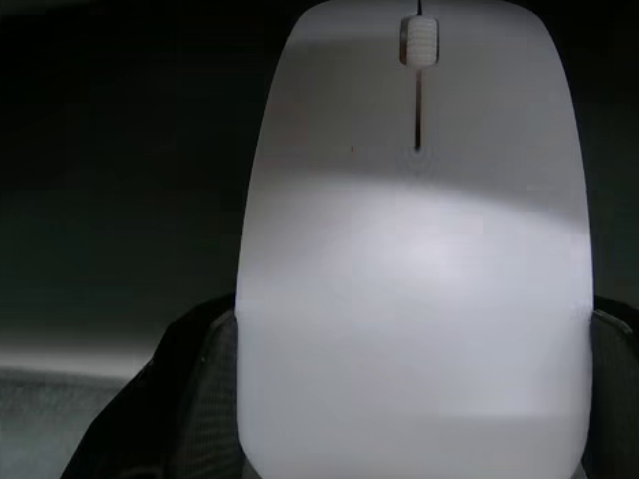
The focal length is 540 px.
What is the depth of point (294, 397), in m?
0.07
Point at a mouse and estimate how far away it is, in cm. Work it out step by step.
Pixel: (413, 277)
Edge pixels: (239, 256), (591, 267)
Apparent size = sqrt((591 - 239)^2 + (267 - 256)^2) = 352 px
Actual size: about 5.1 cm
Depth = focal length * actual size / apparent size = 540 * 5.1 / 352 = 7.8 cm
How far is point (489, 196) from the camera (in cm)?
7.9
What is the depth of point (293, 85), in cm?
9.2
